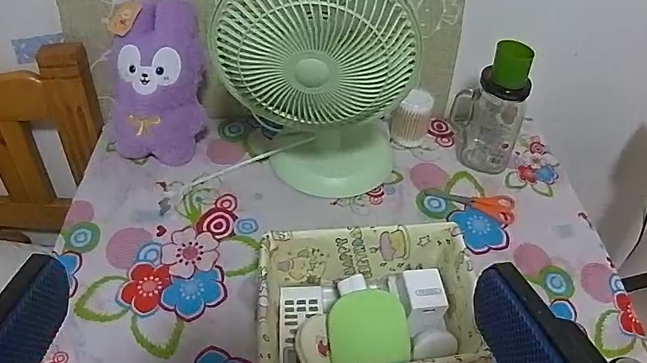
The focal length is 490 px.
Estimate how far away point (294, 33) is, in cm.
44.9
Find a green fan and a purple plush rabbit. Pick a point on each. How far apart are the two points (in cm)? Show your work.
Green fan: pixel (312, 34), depth ≈ 44.6 cm
Purple plush rabbit: pixel (158, 117), depth ≈ 64.5 cm
Difference across the image ≈ 20.3 cm
Depth difference = 64.5 − 44.6 = 19.9 cm
Distance = √(difference across the image² + depth difference²) = √(20.3² + 19.9²) = 28.4 cm
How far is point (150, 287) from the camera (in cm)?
51.6
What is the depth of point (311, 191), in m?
0.635
